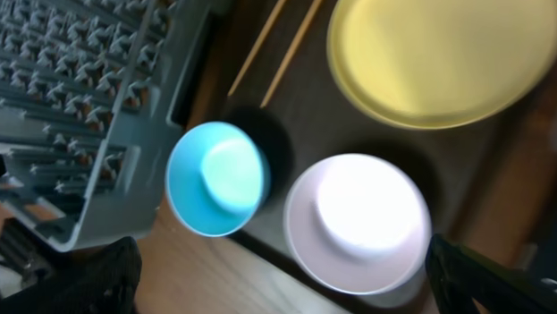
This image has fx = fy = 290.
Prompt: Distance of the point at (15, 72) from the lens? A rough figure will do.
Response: around 51 centimeters

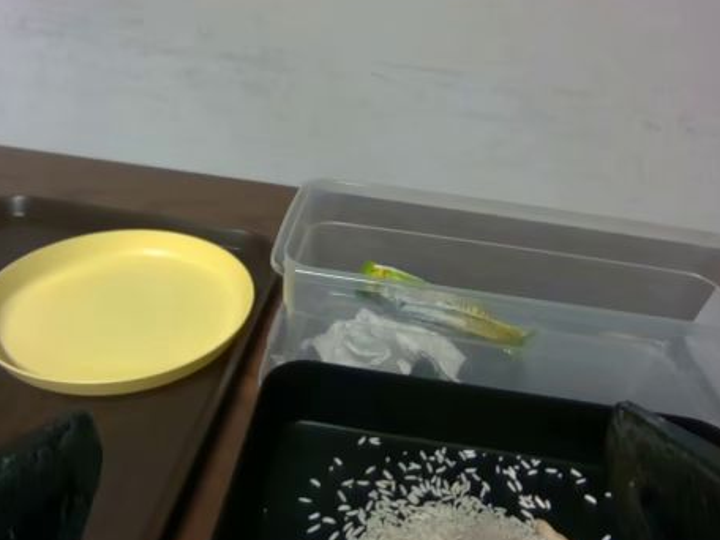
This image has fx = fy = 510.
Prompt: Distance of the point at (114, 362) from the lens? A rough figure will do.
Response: around 33 centimeters

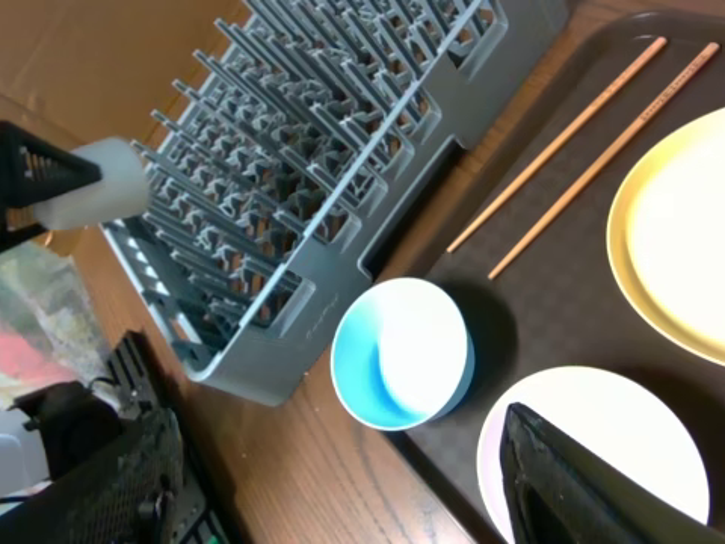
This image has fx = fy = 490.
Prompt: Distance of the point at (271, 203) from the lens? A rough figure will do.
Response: around 58 centimeters

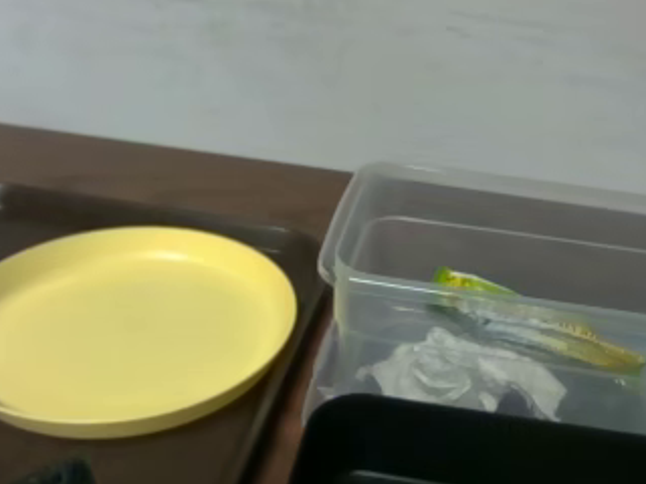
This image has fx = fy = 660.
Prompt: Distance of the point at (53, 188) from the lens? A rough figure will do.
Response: around 52 centimeters

